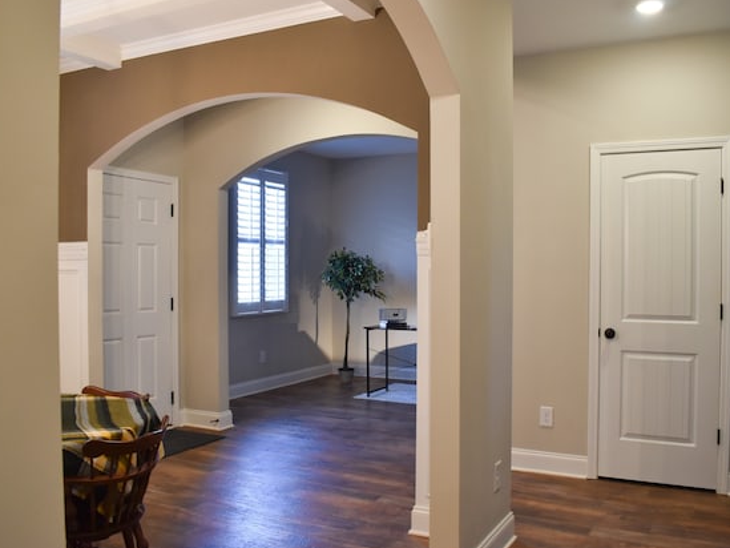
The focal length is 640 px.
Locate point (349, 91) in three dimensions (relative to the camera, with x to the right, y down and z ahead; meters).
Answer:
(-0.09, -1.08, 3.79)

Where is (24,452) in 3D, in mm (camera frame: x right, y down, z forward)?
(-447, 235, 858)

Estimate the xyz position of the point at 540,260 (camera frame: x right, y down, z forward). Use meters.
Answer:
(1.18, -0.09, 4.28)

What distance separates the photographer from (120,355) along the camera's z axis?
5152 millimetres

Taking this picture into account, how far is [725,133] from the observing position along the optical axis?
12.5 feet

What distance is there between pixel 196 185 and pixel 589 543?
4122 mm

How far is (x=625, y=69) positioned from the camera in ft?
13.2

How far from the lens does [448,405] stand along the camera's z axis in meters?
2.59

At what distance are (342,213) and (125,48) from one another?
426 centimetres

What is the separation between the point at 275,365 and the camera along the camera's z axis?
7524mm

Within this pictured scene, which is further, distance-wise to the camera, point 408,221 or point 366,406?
point 408,221

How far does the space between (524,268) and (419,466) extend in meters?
1.61

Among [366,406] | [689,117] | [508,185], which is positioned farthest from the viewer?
[366,406]

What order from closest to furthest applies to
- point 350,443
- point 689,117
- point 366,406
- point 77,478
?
point 77,478 < point 689,117 < point 350,443 < point 366,406

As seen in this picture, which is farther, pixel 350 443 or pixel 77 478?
pixel 350 443

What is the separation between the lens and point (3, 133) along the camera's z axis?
0.84m

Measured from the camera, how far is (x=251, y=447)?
16.1 feet

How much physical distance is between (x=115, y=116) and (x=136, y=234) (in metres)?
1.00

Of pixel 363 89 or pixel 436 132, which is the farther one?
pixel 363 89

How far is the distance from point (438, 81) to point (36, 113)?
6.20ft

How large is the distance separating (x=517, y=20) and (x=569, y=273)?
1616 mm

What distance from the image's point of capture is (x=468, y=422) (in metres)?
2.68

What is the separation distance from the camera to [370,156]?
832 cm
